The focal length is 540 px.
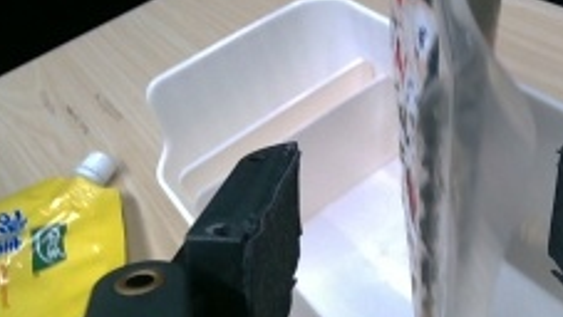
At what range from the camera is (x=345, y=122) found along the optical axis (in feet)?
0.978

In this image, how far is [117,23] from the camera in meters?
0.572

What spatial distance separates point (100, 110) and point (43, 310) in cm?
19.7

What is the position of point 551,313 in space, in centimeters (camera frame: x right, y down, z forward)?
(12.7, 7.3, 23.8)

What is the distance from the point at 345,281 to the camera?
0.933 feet

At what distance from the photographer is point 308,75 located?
0.347 m

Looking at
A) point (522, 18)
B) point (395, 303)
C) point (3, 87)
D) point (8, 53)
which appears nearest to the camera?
point (395, 303)

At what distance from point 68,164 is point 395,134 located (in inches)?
9.71

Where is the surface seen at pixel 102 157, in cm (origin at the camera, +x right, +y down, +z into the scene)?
(-11.8, -0.1, 38.8)

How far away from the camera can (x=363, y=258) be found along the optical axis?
29.1 centimetres

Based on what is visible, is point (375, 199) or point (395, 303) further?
point (375, 199)

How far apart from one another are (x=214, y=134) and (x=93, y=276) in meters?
0.101

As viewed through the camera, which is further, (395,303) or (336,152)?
(336,152)

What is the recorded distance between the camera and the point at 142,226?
0.358 meters

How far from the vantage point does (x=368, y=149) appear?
318mm

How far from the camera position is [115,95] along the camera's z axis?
0.477 m

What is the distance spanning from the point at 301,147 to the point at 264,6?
0.272 m

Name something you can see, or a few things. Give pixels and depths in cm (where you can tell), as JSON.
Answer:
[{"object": "bin", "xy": [259, 80], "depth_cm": 32.9}, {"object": "bag", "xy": [445, 33]}]
